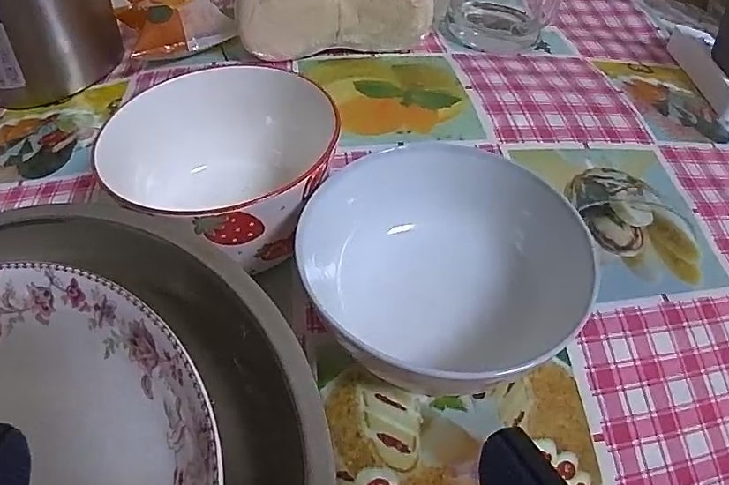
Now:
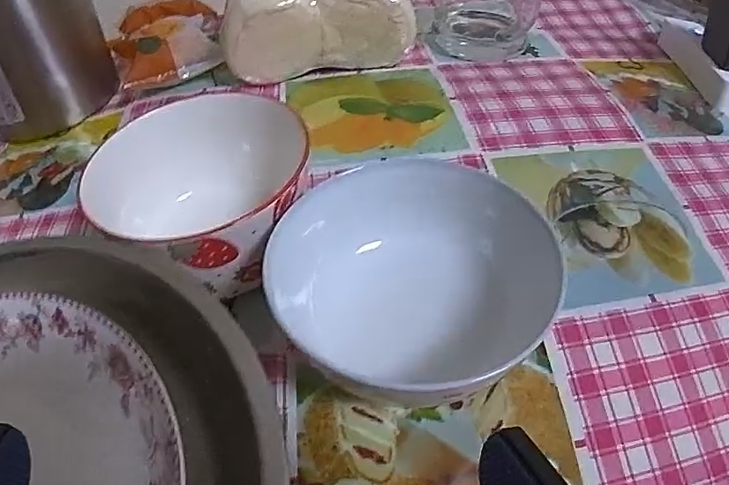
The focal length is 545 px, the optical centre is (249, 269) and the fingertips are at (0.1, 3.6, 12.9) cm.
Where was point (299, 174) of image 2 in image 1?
[330, 152]
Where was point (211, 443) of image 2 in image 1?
[245, 427]
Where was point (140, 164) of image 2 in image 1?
[158, 133]
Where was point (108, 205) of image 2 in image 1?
[124, 174]
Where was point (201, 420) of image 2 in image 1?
[234, 403]
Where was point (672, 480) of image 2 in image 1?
[683, 476]
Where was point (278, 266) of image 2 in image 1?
[309, 245]
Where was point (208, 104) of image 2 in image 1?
[231, 76]
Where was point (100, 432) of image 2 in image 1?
[118, 414]
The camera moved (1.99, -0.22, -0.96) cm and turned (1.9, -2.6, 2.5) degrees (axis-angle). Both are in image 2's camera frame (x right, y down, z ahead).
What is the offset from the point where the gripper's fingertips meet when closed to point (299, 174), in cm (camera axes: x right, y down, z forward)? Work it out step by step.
In image 1: (330, 152)
Lens distortion: small
Corrected for the turn = (330, 152) rotated by (-1.9, 2.6, -2.5) degrees = (350, 166)
Disparity in x = 350 - 299 = 51 px
Pixels from centre = 350 - 249 = 101 px
Depth = (focal length × move right - pixels from centre × move ahead) / disparity = (545 × 1.99 - 101 × (-0.96)) / 51 = (1084.55 - (-96.96)) / 51 = 1181.51 / 51 = 23.2 cm
Right of the camera = (x - centre x) × depth / focal length = (299 - 249) × 23.2 / 545 = 2.1 cm
Down from the camera = (y - centre y) × depth / focal length = (174 - 269) × 23.2 / 545 = -4.0 cm
From the fingertips = (right, down, depth) - fingertips = (2.1, -4.0, 23.2) - (0.1, 3.6, 12.9) = (2.0, -7.6, 10.3) cm
Between the fingers? no
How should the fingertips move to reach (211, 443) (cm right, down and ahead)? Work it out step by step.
In image 1: (245, 427)
Lens distortion: small
Corrected for the turn = (245, 427) rotated by (-1.9, 2.6, -2.5) degrees = (277, 446)
Disparity in x = 277 - 211 = 66 px
Pixels from centre = 277 - 249 = 28 px
Depth = (focal length × move right - pixels from centre × move ahead) / disparity = (545 × 1.99 - 28 × (-0.96)) / 66 = (1084.55 - (-26.88)) / 66 = 1111.43 / 66 = 16.8 cm
Right of the camera ≈ -1.2 cm
Down from the camera ≈ 5.6 cm
From the fingertips = (right, down, depth) - fingertips = (-1.2, 5.6, 16.8) - (0.1, 3.6, 12.9) = (-1.3, 2.0, 3.9) cm
Between the fingers? no
